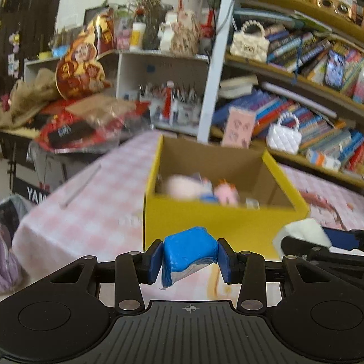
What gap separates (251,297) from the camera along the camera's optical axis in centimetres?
6.1

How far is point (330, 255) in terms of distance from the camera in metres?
0.12

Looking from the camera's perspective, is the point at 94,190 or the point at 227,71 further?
the point at 227,71

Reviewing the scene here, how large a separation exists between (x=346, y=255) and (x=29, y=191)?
135.0 centimetres

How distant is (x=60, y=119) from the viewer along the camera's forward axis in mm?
689

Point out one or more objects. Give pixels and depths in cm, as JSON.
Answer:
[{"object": "open yellow cardboard box", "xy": [219, 221], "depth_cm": 27.5}, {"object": "blue block", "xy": [190, 249], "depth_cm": 13.1}, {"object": "cluttered side table", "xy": [59, 132], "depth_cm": 57.8}, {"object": "pink checked table", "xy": [90, 207], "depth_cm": 38.7}]

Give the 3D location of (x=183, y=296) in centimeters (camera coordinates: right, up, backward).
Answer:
(0.1, -16.0, -26.4)

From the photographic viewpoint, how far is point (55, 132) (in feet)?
1.89

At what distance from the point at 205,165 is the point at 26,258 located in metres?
0.47

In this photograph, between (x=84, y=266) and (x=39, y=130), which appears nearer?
(x=84, y=266)

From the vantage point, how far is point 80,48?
27.17 inches

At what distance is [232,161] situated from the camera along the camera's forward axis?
464 millimetres

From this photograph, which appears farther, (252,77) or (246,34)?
(252,77)

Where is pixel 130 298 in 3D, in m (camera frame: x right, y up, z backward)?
(-0.018, -0.040, -0.063)

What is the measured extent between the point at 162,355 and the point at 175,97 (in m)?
0.98

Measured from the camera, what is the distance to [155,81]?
1.00 metres

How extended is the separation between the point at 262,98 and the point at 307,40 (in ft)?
1.00

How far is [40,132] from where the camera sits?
0.63 meters
